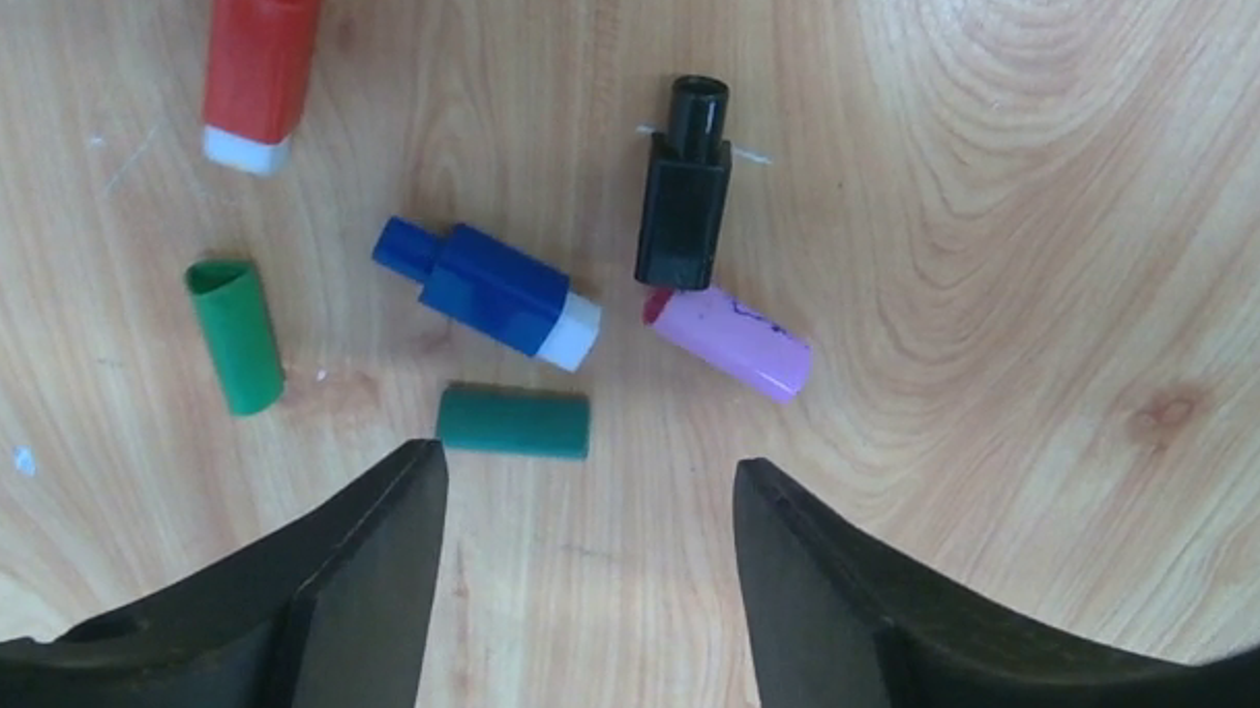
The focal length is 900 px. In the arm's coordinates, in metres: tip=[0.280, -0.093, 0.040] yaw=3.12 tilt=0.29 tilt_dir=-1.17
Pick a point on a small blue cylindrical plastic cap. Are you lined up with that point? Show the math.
Small blue cylindrical plastic cap: pixel (406, 251)
Where the gripper would land: (607, 360)
Error right in the image ≈ -0.034 m
Error up in the image ≈ 0.026 m
Image right, in the arm's axes = (cos(yaw), sin(yaw)) = (cos(3.12), sin(3.12)) = (-1.000, 0.022)
Image up, in the arm's axes = (-sin(yaw), cos(yaw)) = (-0.022, -1.000)
Move = error right × image right + error up × image up = -0.034 × (-1.000, 0.022) + 0.026 × (-0.022, -1.000) = (0.033, -0.027) m
New position = tip + move = (0.280, -0.093) + (0.033, -0.027) = (0.313, -0.120) m
Distance to move = √(0.033² + (-0.027)²) = 0.043 m
Lined up (within 0.02 m)? 0.043 ≥ 0.02, so no
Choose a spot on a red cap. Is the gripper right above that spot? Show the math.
Red cap: pixel (265, 3)
Where the gripper would land: (607, 360)
Error right in the image ≈ -0.049 m
Error up in the image ≈ 0.068 m
Image right, in the arm's axes = (cos(yaw), sin(yaw)) = (cos(3.12), sin(3.12)) = (-1.000, 0.022)
Image up, in the arm's axes = (-sin(yaw), cos(yaw)) = (-0.022, -1.000)
Move = error right × image right + error up × image up = -0.049 × (-1.000, 0.022) + 0.068 × (-0.022, -1.000) = (0.048, -0.069) m
New position = tip + move = (0.280, -0.093) + (0.048, -0.069) = (0.328, -0.162) m
Distance to move = √(0.048² + (-0.069)²) = 0.084 m
Lined up (within 0.02 m)? 0.084 ≥ 0.02, so no
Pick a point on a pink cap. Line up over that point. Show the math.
Pink cap: pixel (698, 319)
Where the gripper would land: (607, 360)
Error right in the image ≈ 0.017 m
Error up in the image ≈ 0.017 m
Image right, in the arm's axes = (cos(yaw), sin(yaw)) = (cos(3.12), sin(3.12)) = (-1.000, 0.022)
Image up, in the arm's axes = (-sin(yaw), cos(yaw)) = (-0.022, -1.000)
Move = error right × image right + error up × image up = 0.017 × (-1.000, 0.022) + 0.017 × (-0.022, -1.000) = (-0.017, -0.017) m
New position = tip + move = (0.280, -0.093) + (-0.017, -0.017) = (0.263, -0.110) m
Distance to move = √((-0.017)² + (-0.017)²) = 0.024 m
Lined up to begin with (within 0.02 m)? 0.024 ≥ 0.02, so no
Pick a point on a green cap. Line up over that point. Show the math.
Green cap: pixel (222, 282)
Where the gripper would land: (607, 360)
Error right in the image ≈ -0.073 m
Error up in the image ≈ 0.014 m
Image right, in the arm's axes = (cos(yaw), sin(yaw)) = (cos(3.12), sin(3.12)) = (-1.000, 0.022)
Image up, in the arm's axes = (-sin(yaw), cos(yaw)) = (-0.022, -1.000)
Move = error right × image right + error up × image up = -0.073 × (-1.000, 0.022) + 0.014 × (-0.022, -1.000) = (0.073, -0.016) m
New position = tip + move = (0.280, -0.093) + (0.073, -0.016) = (0.353, -0.109) m
Distance to move = √(0.073² + (-0.016)²) = 0.075 m
Lined up to begin with (within 0.02 m)? 0.075 ≥ 0.02, so no
